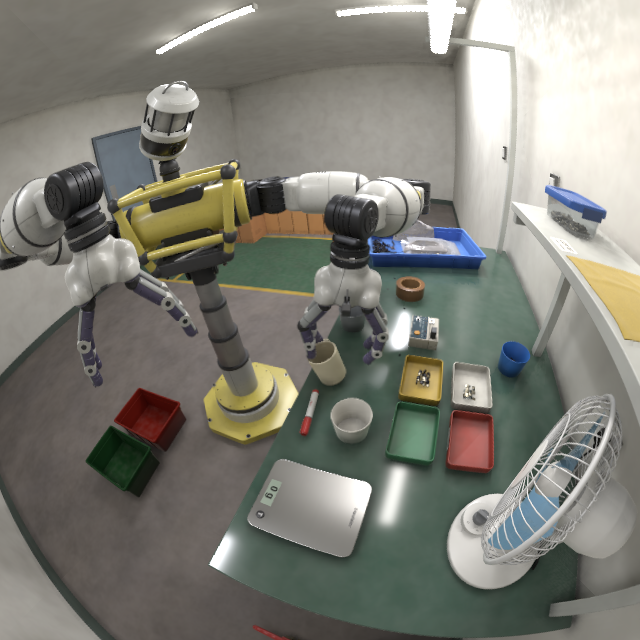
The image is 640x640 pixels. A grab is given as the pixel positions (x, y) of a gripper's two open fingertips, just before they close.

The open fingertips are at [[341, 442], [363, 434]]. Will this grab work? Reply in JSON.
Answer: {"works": false, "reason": "finger_hits_object"}

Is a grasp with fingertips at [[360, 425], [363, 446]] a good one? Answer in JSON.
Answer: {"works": true}

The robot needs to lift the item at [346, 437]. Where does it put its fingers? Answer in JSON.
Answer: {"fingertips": [[333, 437], [372, 433]]}

